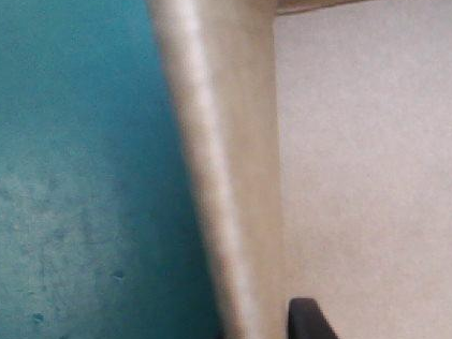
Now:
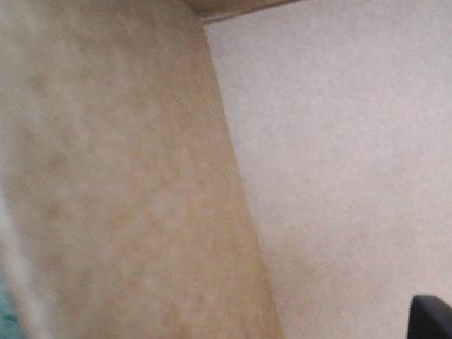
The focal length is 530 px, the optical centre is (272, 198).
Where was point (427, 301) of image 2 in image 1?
on the gripper
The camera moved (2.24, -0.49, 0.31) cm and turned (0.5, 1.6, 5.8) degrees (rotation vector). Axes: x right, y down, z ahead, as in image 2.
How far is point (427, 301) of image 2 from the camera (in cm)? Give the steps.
Match in image 1: it moves with the camera, so can't triangulate
Depth ≈ 11.3 cm
